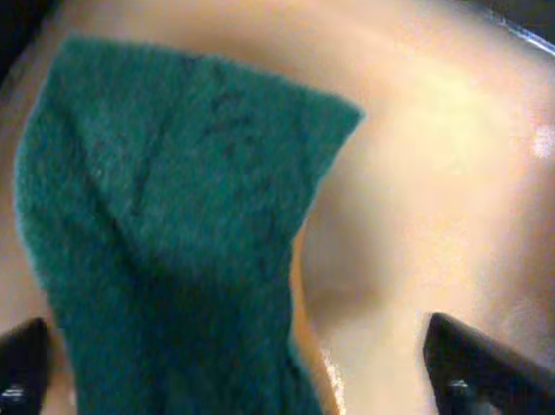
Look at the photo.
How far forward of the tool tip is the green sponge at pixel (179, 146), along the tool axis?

Around 34 millimeters

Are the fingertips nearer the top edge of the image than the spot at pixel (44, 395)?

Yes

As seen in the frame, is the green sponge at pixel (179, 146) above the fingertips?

Yes

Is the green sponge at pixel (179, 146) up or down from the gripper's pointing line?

Up

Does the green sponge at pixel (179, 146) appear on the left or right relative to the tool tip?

Left

